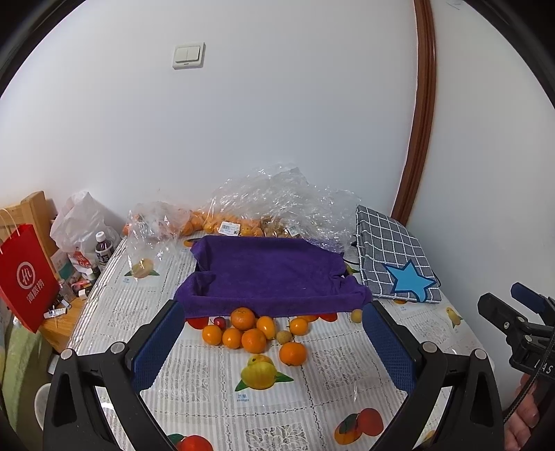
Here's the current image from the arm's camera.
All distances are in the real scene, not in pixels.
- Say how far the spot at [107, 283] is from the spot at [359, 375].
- I get 53.7 cm.
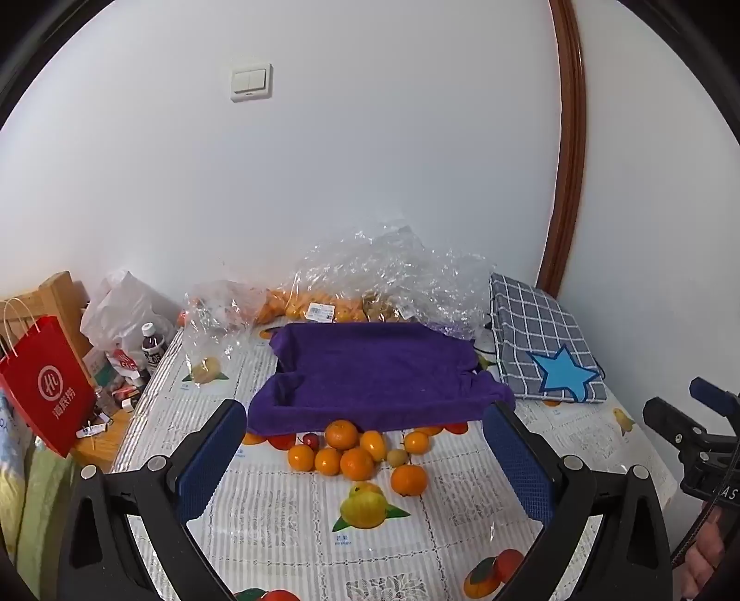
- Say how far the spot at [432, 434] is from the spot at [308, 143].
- I get 59.5 cm.
